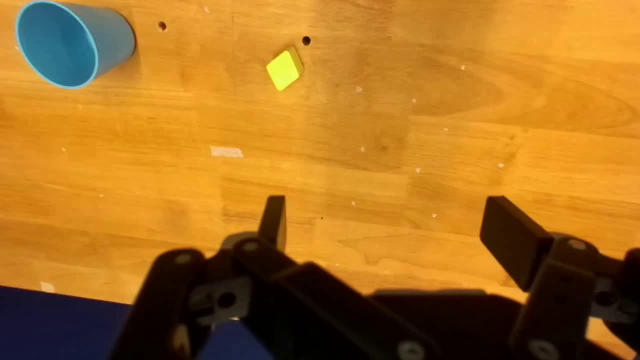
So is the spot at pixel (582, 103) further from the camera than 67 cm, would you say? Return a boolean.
False
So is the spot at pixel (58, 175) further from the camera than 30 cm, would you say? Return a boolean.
True
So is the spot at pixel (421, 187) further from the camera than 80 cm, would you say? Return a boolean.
False
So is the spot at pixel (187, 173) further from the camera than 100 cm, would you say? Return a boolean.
False
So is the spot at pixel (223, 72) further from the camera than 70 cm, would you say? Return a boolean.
False
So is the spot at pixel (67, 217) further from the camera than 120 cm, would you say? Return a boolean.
False
